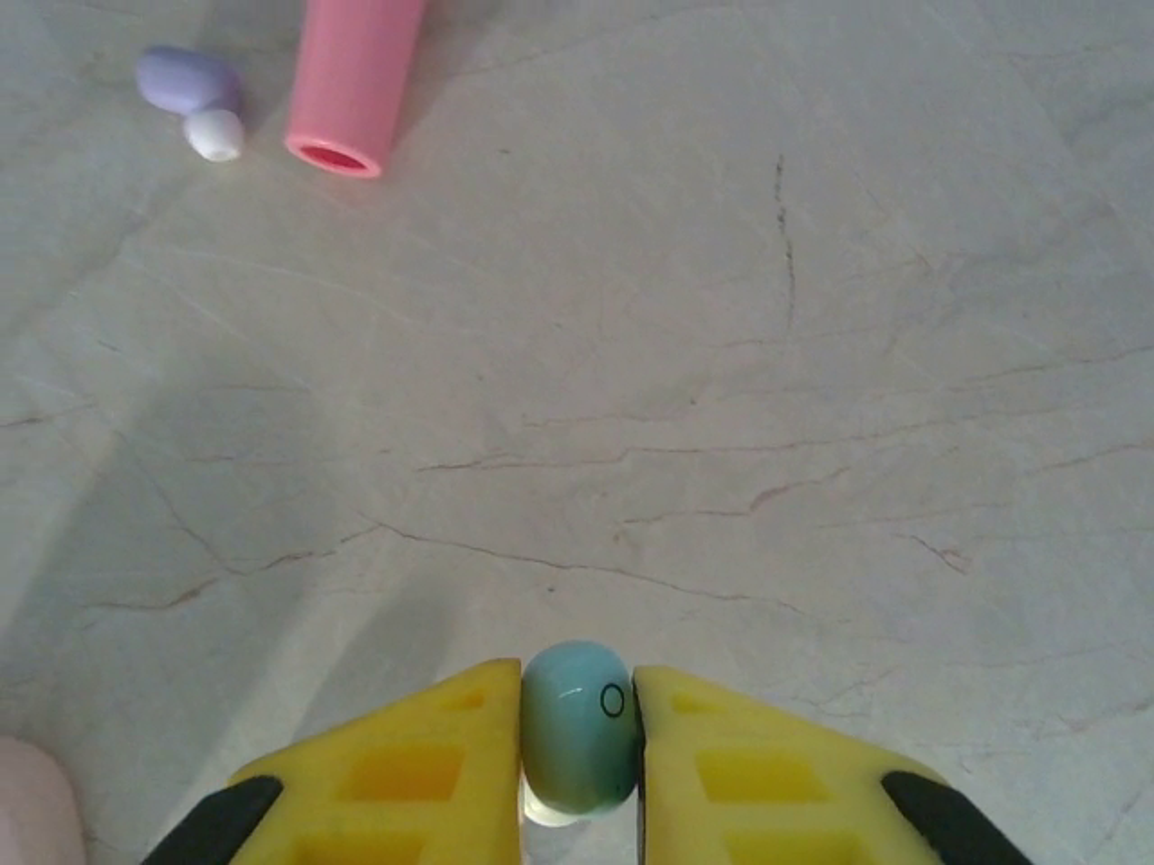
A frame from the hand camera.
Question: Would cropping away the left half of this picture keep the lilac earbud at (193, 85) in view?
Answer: no

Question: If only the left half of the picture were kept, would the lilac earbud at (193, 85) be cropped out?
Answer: no

